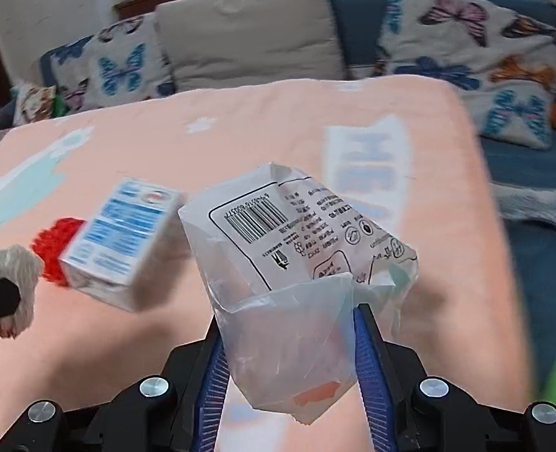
What's the extra depth of point (102, 59) beyond point (227, 275)?
around 113 cm

What's the extra depth of point (157, 179) beyond point (533, 391)?
around 24 cm

What's the extra depth of point (488, 366) beyond point (14, 301)?
around 5 cm

What's the straight distance from point (488, 366) over to point (14, 301)?
around 27 cm

Give me the depth of point (337, 247).
around 15 cm

Give an estimate of the distance between point (337, 247) and point (157, 179).
around 33 cm

